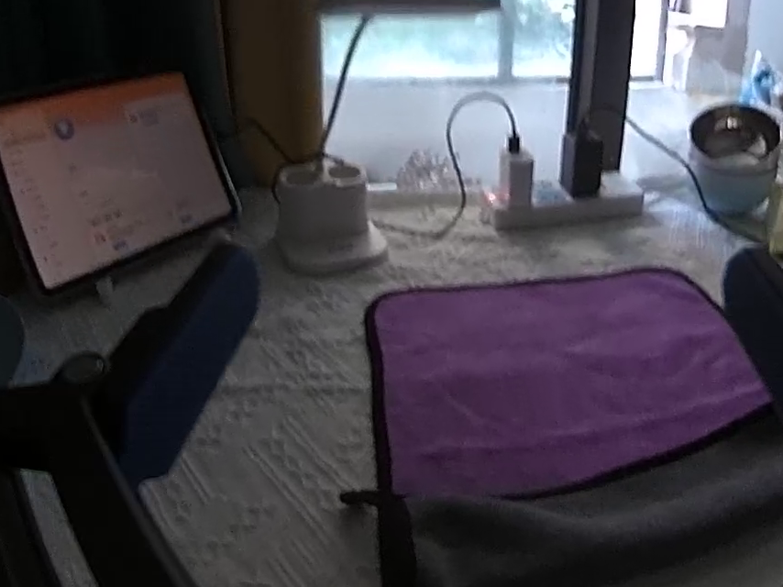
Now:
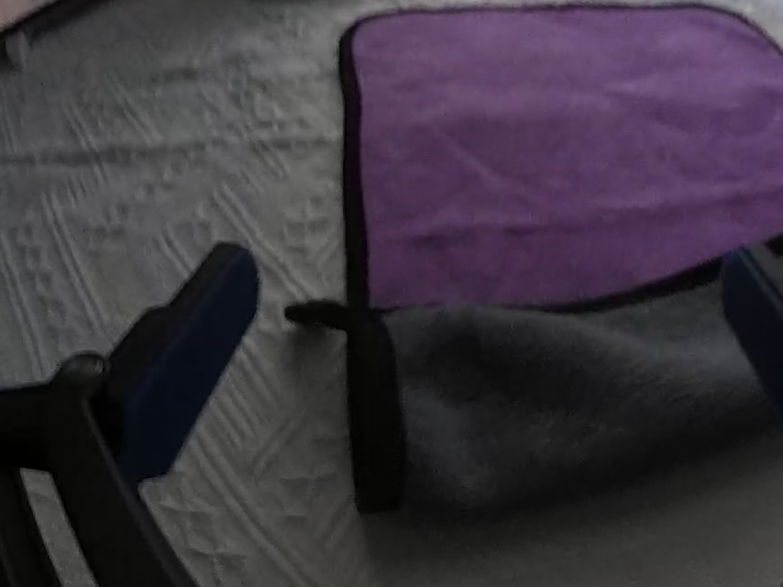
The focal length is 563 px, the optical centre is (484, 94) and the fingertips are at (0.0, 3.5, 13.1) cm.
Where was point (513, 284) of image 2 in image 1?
[484, 483]
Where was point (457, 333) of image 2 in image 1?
[448, 507]
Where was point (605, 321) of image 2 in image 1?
[541, 504]
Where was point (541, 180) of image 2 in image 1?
[508, 418]
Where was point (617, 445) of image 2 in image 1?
[544, 569]
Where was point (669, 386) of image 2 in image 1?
[575, 537]
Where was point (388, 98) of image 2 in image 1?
[402, 360]
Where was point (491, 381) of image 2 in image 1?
[466, 534]
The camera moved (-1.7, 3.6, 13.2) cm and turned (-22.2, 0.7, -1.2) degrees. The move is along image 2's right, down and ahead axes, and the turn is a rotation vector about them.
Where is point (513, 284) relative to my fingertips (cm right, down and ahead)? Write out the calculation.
In image 1: (484, 483)
Lens distortion: too large to triangulate
Estimated depth ≈ 20.3 cm
Right of the camera ≈ 1.1 cm
Down from the camera ≈ 7.1 cm
Offset = (right, down, depth) − fingertips = (1.1, 7.1, 20.3) − (0.0, 3.5, 13.1) = (1.1, 3.6, 7.2) cm
Would the fingertips close on that exact spot? no
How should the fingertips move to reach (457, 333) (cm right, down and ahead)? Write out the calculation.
In image 1: (448, 507)
Lens distortion: too large to triangulate
Estimated depth ≈ 15.8 cm
Right of the camera ≈ -0.8 cm
Down from the camera ≈ 7.2 cm
Offset = (right, down, depth) − fingertips = (-0.8, 7.2, 15.8) − (0.0, 3.5, 13.1) = (-0.8, 3.7, 2.7) cm
Would the fingertips close on that exact spot? no
